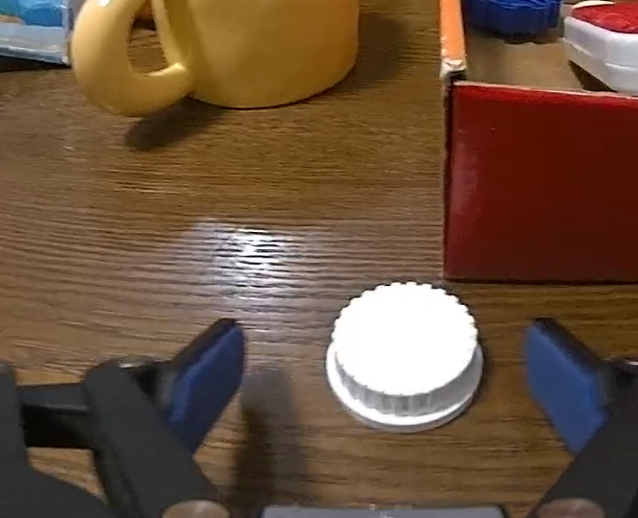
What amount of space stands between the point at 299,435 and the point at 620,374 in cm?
8.9

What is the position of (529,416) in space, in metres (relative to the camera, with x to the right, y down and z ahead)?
(0.054, 0.043, 0.160)

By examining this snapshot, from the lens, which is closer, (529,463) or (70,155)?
(529,463)

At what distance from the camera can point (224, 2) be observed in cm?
23.8

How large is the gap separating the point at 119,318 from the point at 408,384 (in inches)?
3.76

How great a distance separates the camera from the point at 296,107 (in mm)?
273

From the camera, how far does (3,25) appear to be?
0.997ft

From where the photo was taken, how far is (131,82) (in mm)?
245

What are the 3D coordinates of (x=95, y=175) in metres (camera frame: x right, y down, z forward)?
(-0.092, -0.032, 0.251)

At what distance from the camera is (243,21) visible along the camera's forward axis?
0.244 m

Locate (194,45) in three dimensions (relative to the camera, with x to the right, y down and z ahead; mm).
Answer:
(-54, -89, 257)

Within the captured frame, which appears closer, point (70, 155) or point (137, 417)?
point (137, 417)

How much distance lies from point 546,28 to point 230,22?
0.161 m

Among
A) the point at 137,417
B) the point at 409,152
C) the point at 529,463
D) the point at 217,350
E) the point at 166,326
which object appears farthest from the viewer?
the point at 409,152

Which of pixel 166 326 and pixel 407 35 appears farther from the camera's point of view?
pixel 407 35

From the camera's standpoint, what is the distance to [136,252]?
0.713ft

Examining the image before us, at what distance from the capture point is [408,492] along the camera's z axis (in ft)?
0.490

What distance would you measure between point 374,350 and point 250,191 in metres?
0.096

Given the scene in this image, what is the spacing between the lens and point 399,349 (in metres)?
0.161

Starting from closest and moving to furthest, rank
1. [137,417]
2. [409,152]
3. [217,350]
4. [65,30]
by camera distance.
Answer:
[137,417] < [217,350] < [409,152] < [65,30]

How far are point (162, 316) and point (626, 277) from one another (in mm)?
144

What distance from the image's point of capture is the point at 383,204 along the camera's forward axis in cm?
22.5

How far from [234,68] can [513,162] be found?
14.6 cm
